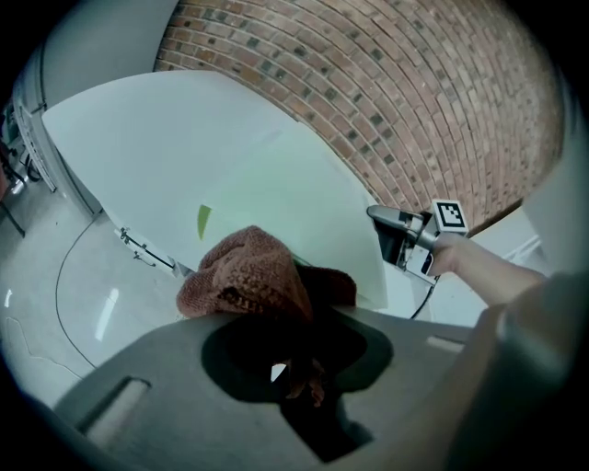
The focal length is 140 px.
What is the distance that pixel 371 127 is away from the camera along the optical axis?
440mm

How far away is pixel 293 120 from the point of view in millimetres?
458

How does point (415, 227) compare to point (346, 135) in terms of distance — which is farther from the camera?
point (346, 135)

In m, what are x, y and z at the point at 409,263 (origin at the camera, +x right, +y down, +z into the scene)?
(0.200, 0.054, 0.197)

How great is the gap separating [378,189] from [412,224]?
1.774 ft

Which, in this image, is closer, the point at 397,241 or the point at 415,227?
the point at 415,227

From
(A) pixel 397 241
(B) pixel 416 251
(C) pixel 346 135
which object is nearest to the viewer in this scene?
(B) pixel 416 251

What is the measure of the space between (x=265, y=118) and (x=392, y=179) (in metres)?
0.632

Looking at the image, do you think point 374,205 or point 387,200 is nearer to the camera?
point 374,205

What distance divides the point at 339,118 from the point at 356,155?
0.177m

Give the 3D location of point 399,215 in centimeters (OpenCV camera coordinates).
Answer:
(19.5, -3.1, 22.0)

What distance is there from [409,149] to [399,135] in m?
0.081

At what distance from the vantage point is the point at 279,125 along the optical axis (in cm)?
36.8

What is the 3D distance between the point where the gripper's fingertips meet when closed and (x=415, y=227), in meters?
0.240

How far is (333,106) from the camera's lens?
0.411 metres

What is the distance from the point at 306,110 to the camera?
1.451 ft

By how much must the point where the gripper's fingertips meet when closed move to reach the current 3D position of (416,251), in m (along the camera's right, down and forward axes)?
(0.204, -0.020, 0.085)

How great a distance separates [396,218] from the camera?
223 millimetres

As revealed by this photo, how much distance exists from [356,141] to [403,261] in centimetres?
52.1

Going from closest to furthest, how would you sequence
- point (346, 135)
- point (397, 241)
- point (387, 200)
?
point (397, 241)
point (346, 135)
point (387, 200)

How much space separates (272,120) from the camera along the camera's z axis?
1.188 feet

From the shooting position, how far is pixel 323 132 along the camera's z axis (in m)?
0.498

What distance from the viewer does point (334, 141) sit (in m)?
0.519

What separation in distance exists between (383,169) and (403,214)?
49.0 cm

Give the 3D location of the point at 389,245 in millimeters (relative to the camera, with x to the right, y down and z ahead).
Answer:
(202, 27, 261)
